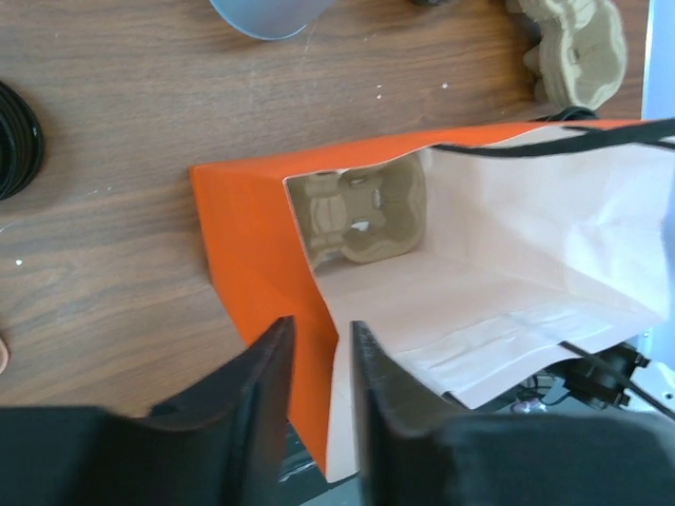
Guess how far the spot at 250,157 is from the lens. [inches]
About 14.6 in.
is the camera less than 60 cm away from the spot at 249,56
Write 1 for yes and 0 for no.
1
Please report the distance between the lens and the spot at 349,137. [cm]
The spot at 349,137 sits about 41.1 cm away.
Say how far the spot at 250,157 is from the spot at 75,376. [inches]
Straight line: 9.5 in.
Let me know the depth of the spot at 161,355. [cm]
I'd say 37.5 cm.
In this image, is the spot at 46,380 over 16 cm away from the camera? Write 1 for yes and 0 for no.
1
